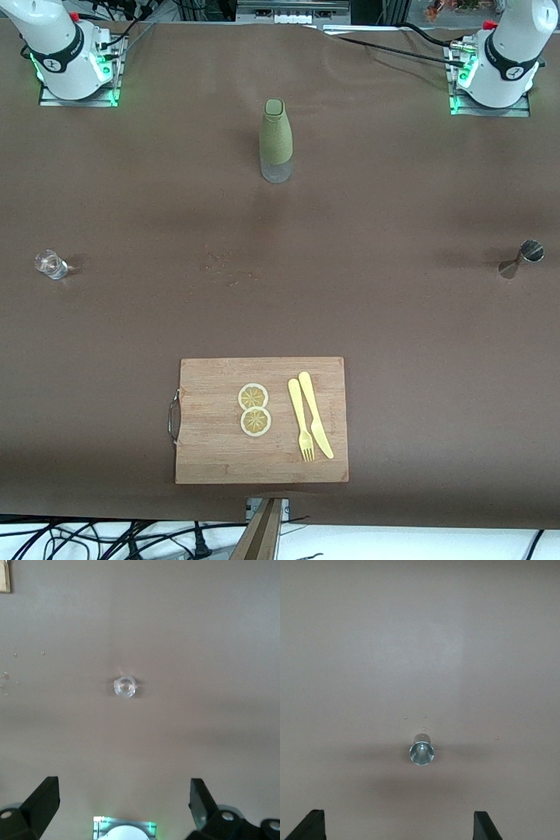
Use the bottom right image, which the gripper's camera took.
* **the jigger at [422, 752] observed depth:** 21.8 inches
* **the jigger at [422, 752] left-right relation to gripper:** Right
